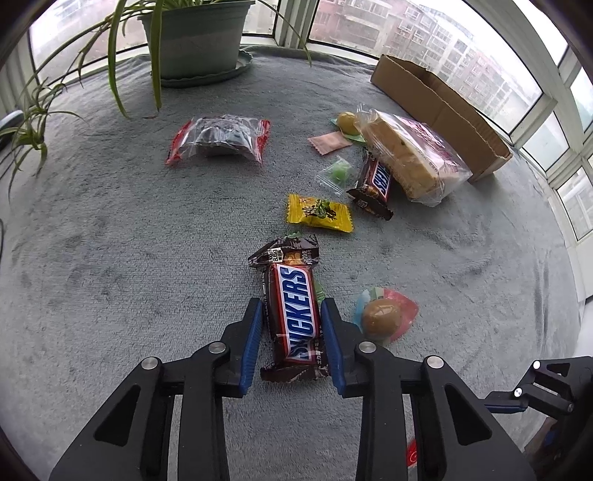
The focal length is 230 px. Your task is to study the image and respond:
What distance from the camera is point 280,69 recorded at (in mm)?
270

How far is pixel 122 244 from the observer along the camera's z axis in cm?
12.6

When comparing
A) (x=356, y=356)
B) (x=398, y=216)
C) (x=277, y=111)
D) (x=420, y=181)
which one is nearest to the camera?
(x=356, y=356)

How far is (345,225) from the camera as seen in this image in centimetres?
15.9

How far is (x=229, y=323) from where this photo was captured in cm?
12.2

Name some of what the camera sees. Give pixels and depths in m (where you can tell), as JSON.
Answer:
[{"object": "bagged cake loaf", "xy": [411, 155], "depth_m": 0.150}, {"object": "wrapped brown ball", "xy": [381, 318], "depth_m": 0.124}, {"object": "open cardboard box", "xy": [441, 107], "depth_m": 0.223}, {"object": "potted plant", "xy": [192, 37]}, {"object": "yellow candy packet", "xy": [318, 212], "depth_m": 0.153}]

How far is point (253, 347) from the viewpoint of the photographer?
3.36 inches

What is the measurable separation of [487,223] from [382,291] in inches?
8.36

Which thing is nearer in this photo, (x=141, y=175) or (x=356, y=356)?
(x=356, y=356)

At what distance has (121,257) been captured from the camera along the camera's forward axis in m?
0.122

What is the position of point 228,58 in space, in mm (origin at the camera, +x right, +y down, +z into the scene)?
(-82, -243, 211)

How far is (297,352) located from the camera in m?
0.105

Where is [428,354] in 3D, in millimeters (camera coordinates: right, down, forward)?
(101, 80, 133)

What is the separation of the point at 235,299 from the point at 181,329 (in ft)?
0.124

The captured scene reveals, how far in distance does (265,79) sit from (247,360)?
1.046 feet

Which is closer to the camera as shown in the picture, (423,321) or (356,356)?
(356,356)

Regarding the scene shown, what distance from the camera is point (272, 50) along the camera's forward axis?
292 millimetres

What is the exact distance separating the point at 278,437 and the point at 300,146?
0.223 meters
